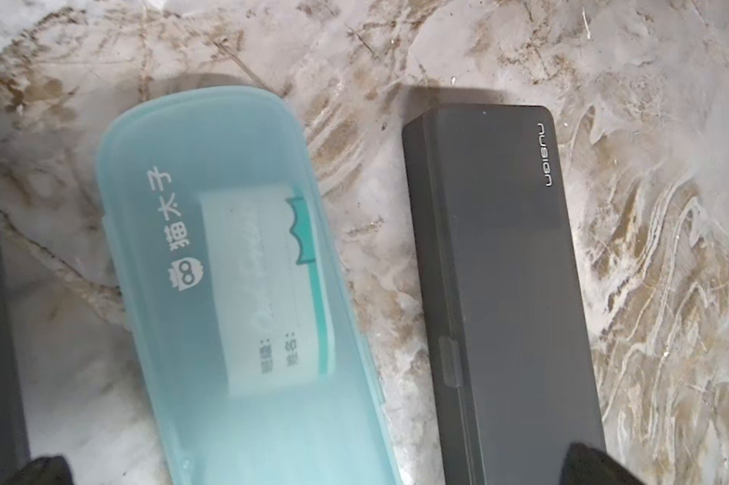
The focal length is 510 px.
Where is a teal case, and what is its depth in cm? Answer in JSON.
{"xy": [264, 388], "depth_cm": 16.7}
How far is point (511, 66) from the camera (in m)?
0.262
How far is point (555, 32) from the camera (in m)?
0.279
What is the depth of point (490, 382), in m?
0.198
